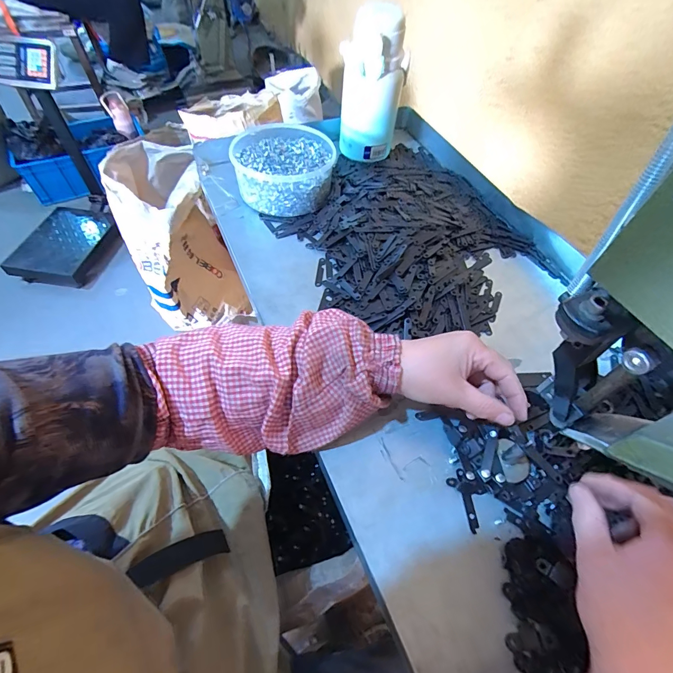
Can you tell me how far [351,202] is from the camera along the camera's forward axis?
553 millimetres

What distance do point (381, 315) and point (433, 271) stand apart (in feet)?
0.317

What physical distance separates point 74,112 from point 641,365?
103.81 inches

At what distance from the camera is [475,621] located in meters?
0.281

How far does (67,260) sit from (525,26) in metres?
1.939

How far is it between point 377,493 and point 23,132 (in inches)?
84.82

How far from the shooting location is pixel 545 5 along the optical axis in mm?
1231

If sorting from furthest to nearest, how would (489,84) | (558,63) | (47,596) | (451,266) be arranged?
1. (489,84)
2. (558,63)
3. (451,266)
4. (47,596)

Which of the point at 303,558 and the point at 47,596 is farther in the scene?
the point at 303,558

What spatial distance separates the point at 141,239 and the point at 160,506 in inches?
33.11

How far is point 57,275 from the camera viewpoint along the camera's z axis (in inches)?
56.70

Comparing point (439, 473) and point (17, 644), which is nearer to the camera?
point (17, 644)

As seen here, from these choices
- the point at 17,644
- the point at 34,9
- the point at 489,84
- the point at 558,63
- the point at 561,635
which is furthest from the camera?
the point at 34,9

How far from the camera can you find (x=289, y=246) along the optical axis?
0.515m

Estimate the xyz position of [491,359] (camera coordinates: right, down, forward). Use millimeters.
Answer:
(132, 20, 314)

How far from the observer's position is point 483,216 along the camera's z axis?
55.0 cm

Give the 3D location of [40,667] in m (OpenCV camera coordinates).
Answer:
(-0.153, 0.171, 0.190)

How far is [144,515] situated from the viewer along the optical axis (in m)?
0.438

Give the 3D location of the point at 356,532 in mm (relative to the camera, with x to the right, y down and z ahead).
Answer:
(17, 165, 309)

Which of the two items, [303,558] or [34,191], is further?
[34,191]

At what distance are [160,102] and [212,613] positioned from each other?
2.786 meters

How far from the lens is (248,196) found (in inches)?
21.22

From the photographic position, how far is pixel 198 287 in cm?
139.4
